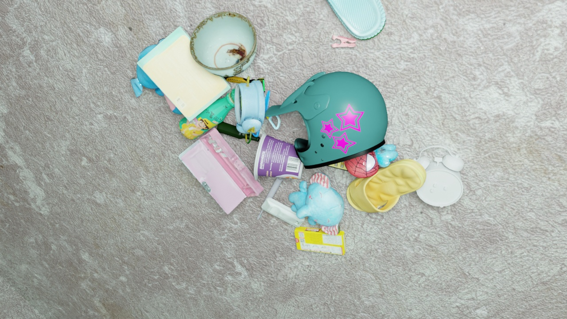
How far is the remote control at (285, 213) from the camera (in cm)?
122.1
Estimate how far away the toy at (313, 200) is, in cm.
113.4
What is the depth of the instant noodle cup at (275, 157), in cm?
109.5
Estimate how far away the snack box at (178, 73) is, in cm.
103.3
